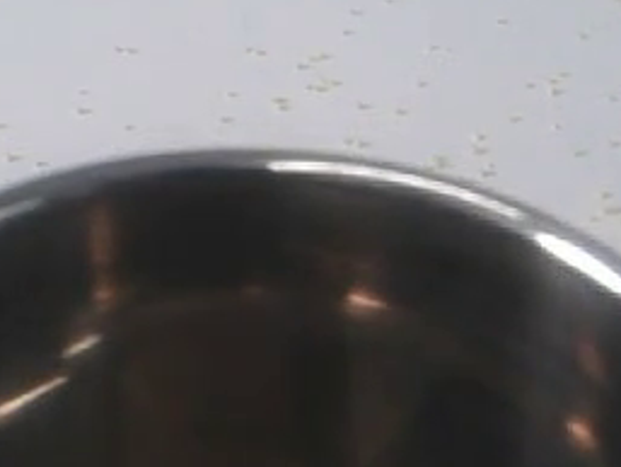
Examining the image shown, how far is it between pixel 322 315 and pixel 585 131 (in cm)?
14.6

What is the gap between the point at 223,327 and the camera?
0.116m

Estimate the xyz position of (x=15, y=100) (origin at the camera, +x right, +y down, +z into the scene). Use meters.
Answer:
(-0.061, -0.027, 0.243)

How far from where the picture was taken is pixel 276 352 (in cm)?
11.8

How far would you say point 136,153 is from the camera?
0.232m

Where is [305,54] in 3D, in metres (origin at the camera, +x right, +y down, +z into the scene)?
(-0.001, -0.039, 0.266)

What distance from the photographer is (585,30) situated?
282 mm

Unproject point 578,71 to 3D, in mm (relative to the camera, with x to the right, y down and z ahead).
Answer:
(58, -35, 267)

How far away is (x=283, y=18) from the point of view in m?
0.278

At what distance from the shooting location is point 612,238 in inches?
8.70

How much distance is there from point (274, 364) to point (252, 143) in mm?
123

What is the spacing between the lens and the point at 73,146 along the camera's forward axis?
23.1cm

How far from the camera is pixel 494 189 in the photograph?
0.230 m

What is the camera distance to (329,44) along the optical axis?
269 millimetres
